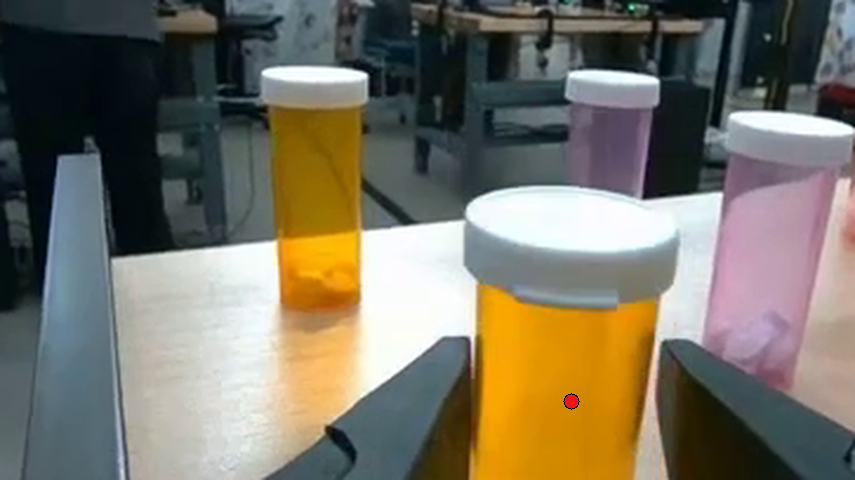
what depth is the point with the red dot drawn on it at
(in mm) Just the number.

101

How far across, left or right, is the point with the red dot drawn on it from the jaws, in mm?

left: 2

